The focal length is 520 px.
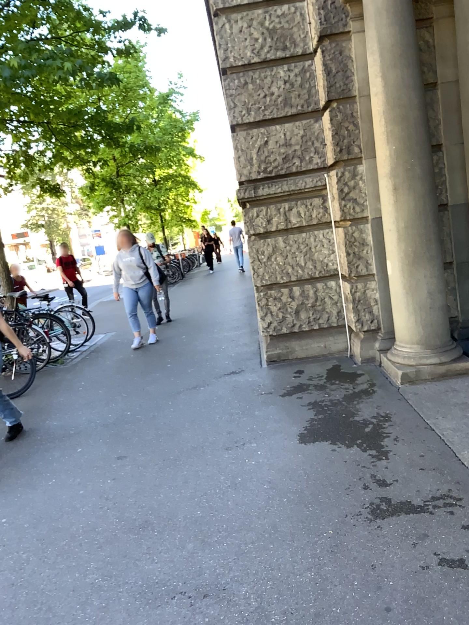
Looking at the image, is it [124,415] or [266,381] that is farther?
[266,381]

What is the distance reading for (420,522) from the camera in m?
2.30

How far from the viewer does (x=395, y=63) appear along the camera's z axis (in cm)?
377

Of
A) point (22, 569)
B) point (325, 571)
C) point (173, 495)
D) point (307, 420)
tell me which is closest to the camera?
point (325, 571)

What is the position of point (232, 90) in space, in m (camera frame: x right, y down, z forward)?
(-0.03, -2.02, 4.78)

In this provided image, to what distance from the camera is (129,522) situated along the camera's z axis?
2.70 metres

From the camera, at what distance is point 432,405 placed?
11.6 feet

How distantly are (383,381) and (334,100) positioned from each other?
241cm

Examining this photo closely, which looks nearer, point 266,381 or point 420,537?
point 420,537

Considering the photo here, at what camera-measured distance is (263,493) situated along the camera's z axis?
2.78m

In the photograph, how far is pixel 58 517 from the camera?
287 cm

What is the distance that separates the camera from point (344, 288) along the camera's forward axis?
15.8 feet

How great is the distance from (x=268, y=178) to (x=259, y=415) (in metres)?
2.28

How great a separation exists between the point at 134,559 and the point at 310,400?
200cm

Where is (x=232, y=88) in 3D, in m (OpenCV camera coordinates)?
(-0.03, -2.04, 4.78)

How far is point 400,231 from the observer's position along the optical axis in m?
4.00

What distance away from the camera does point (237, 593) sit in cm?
207

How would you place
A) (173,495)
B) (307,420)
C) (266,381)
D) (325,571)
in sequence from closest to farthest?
(325,571) → (173,495) → (307,420) → (266,381)

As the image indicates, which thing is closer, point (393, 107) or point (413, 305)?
point (393, 107)

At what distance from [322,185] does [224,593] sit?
149 inches

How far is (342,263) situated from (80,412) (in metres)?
2.68

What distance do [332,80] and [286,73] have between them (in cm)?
49

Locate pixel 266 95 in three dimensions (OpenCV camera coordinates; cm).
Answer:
(28, -198, 479)
